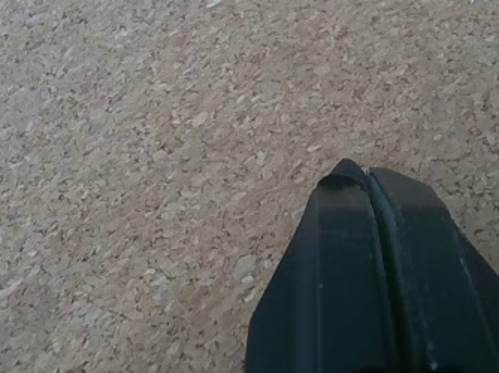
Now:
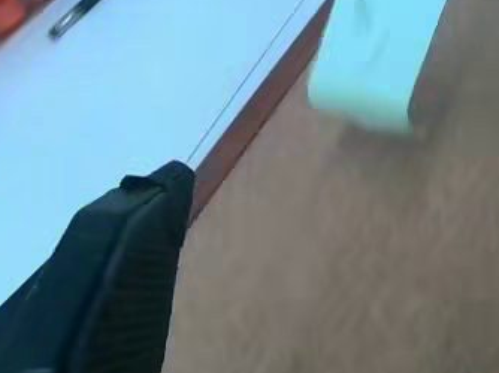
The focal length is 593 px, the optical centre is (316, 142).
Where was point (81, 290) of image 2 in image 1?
on the gripper
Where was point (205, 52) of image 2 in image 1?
out of view
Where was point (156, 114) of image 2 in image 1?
out of view
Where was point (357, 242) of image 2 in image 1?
out of view
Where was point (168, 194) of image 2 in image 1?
on the gripper
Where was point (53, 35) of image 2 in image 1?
out of view
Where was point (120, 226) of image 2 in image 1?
on the gripper
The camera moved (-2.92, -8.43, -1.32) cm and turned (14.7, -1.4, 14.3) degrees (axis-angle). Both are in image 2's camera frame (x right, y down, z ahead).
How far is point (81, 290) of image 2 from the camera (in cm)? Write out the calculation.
Same point in image 1: it moves with the camera, so can't triangulate
Depth by eye ≈ 6.5 cm
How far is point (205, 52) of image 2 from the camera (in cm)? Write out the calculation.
Same point in image 1: out of view, so can't triangulate
Depth by eye ≈ 37.6 cm
